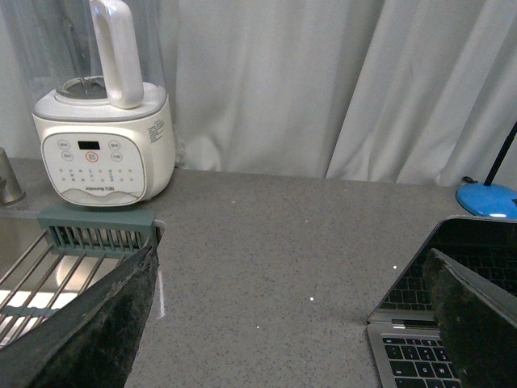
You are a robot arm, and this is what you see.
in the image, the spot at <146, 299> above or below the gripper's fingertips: below
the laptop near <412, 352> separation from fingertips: 0.35 meters
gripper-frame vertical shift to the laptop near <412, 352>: down: 0.27 meters
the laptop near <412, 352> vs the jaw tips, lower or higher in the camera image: lower
